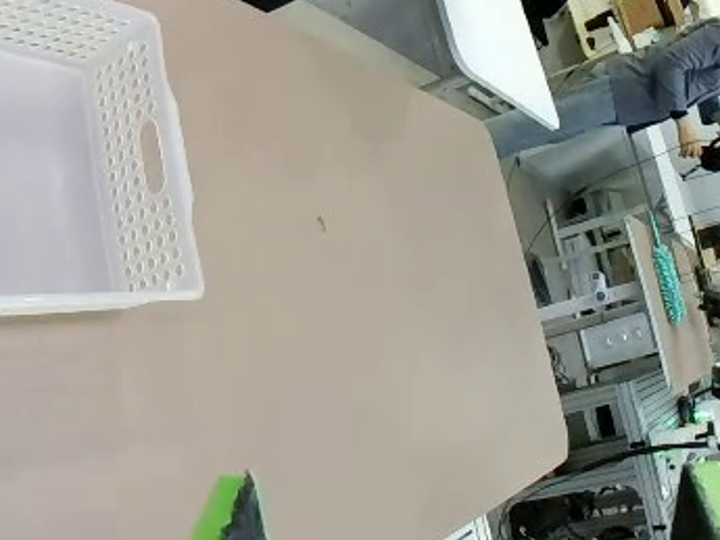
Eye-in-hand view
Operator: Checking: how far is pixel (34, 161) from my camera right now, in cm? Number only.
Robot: 48.2
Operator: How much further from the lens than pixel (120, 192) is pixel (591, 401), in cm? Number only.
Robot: 269.8
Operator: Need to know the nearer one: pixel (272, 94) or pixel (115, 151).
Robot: pixel (115, 151)
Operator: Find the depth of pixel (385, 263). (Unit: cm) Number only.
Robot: 83.6
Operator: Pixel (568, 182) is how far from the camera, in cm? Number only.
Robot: 399.8
